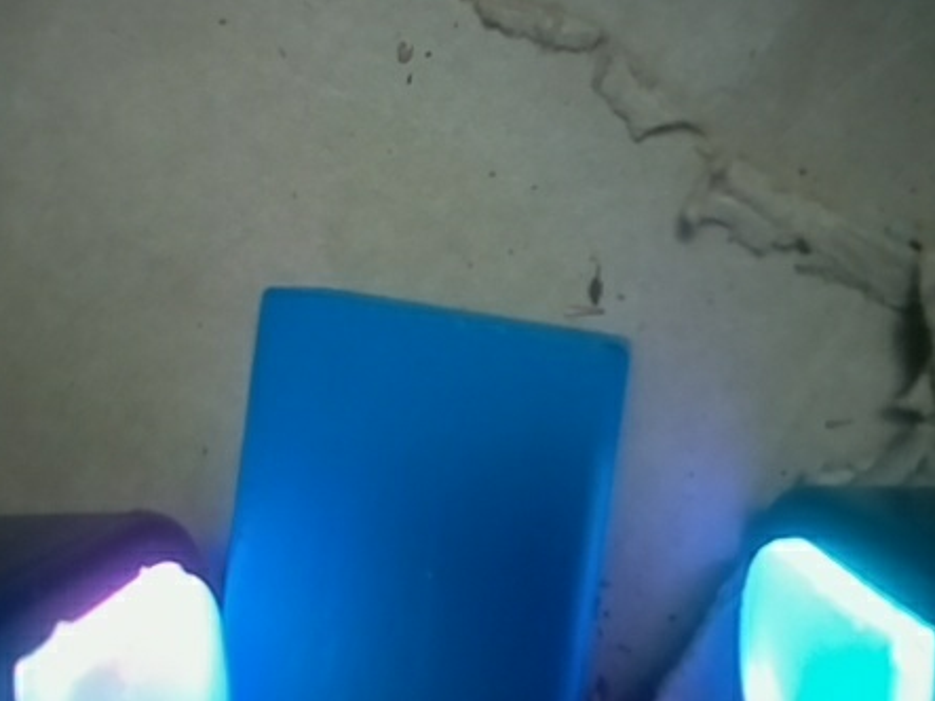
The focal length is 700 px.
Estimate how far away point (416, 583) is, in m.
0.065
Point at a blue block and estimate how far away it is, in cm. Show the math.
Position in the image: (429, 465)
Edges: (233, 540), (593, 588)
Apparent span = √((593 - 233)² + (588 - 540)²) = 363 px
True span ≈ 3.5 cm
Distance from the camera = focal length · true span / apparent span = 700 · 3.5 / 363 = 6.7 cm
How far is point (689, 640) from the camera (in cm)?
6.4
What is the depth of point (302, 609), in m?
0.067
